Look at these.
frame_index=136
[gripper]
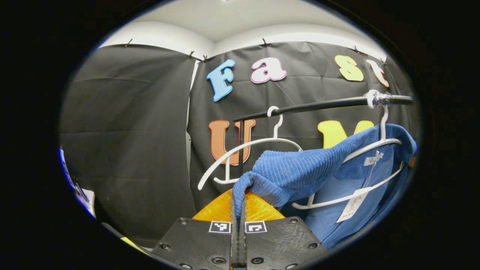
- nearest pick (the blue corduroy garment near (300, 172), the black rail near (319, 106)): the blue corduroy garment
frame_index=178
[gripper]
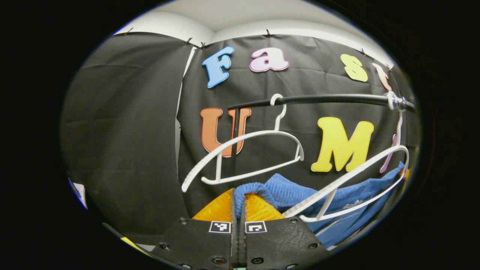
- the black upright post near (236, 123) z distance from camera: 0.360 meters
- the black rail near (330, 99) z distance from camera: 0.139 meters
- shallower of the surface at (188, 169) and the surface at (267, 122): the surface at (267, 122)
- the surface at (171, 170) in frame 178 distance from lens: 0.644 meters
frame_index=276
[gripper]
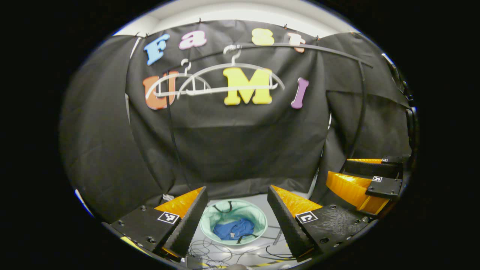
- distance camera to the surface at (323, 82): 0.684 meters
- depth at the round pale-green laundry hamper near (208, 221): 0.461 meters
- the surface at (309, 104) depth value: 0.779 meters
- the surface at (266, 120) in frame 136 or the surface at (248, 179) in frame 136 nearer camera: the surface at (248, 179) in frame 136
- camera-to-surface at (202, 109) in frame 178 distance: 0.652 meters
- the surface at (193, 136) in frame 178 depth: 0.677 meters
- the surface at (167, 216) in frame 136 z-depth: 0.560 meters
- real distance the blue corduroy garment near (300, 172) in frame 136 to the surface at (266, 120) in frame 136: 0.493 meters
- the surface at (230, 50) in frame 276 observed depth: 0.285 meters
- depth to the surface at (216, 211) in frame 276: 0.534 meters
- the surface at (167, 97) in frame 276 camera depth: 0.531 meters
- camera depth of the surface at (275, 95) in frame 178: 0.221 meters
